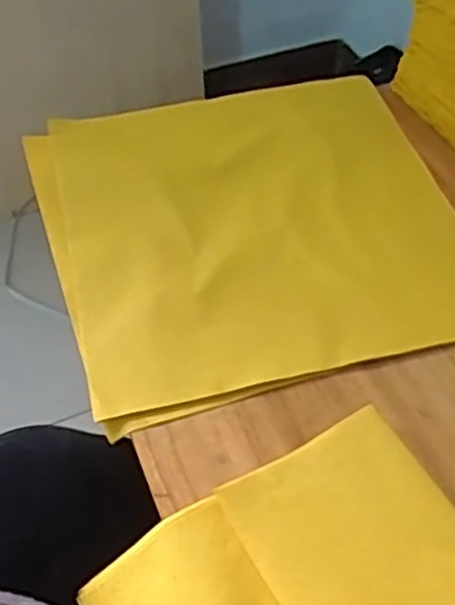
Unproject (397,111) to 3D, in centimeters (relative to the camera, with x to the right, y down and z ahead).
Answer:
(15.6, -17.5, 67.9)

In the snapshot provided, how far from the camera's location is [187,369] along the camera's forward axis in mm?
492

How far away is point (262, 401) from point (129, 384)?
0.283 feet

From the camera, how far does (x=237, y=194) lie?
1.927 ft

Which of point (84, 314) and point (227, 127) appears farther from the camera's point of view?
point (227, 127)

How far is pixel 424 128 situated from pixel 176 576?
45.3 cm

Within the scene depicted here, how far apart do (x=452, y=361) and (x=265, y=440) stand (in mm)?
140

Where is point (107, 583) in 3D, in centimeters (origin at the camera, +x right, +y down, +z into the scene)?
(-6.7, 15.8, 41.6)

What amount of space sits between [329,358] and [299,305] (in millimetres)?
46

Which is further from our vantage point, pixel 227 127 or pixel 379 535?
pixel 227 127

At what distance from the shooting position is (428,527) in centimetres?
39.4

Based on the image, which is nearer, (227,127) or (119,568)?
(119,568)

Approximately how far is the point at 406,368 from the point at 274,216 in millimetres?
161

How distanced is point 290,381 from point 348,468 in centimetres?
7.6

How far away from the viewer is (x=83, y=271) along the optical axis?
54.8 centimetres

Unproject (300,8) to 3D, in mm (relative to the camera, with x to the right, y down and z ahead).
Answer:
(131, -521, 1332)

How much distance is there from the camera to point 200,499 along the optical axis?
42.8cm

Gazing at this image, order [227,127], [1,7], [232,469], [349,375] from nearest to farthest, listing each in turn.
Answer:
[232,469]
[349,375]
[227,127]
[1,7]

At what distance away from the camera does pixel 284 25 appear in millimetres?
1330

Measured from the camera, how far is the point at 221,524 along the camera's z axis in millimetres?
416

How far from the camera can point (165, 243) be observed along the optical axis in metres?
0.56

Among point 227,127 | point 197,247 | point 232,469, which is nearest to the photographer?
point 232,469

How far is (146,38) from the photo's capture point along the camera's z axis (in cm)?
113.5
